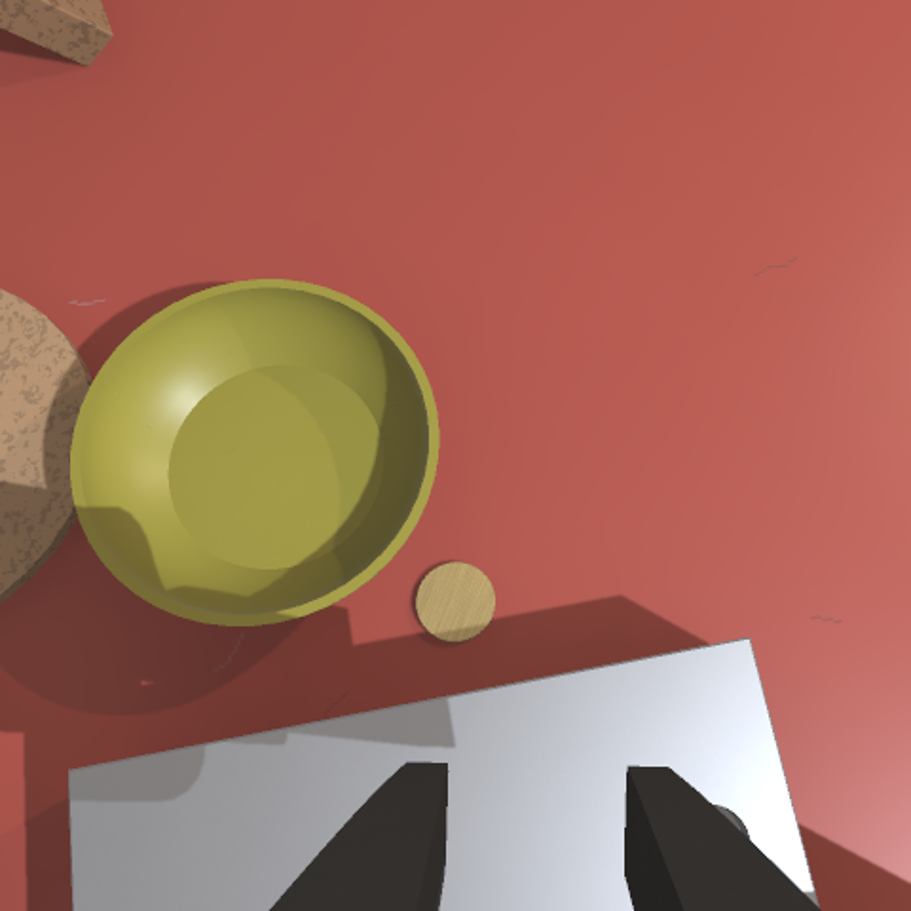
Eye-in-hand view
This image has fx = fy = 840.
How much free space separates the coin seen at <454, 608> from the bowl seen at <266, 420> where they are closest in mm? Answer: 16 mm
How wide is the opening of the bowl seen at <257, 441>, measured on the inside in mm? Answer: 84 mm
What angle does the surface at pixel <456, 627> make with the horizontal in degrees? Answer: 0°
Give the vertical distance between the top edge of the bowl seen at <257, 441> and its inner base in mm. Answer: 19 mm
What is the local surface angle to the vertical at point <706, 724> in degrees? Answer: 90°
